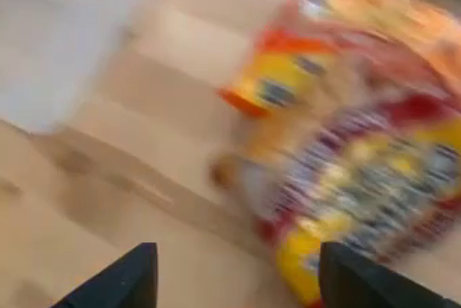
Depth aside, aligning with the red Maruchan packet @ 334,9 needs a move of sixty millimetres to the right and sixty-three millimetres up.
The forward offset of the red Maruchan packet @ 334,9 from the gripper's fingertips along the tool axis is one hundred seventy-five millimetres.
